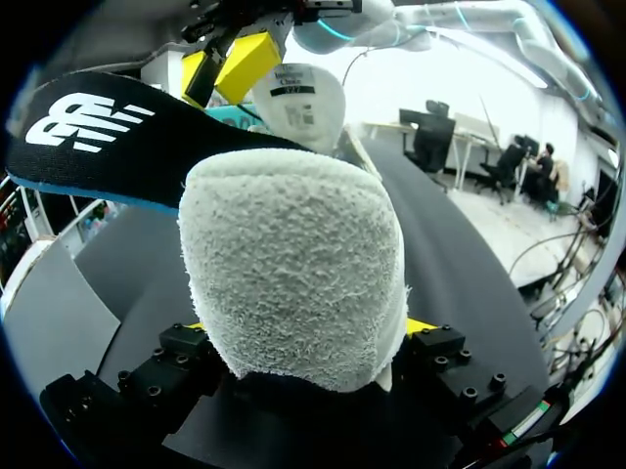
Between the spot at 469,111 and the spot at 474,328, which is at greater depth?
The spot at 469,111 is further away.
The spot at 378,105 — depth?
I'd estimate 2.37m.
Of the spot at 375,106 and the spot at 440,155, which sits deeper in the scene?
The more distant is the spot at 375,106.
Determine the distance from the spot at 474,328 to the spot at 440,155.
Roughly 2.33m.
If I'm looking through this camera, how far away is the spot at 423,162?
1.91m, roughly.
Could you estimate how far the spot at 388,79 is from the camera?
Somewhere near 2.11m.
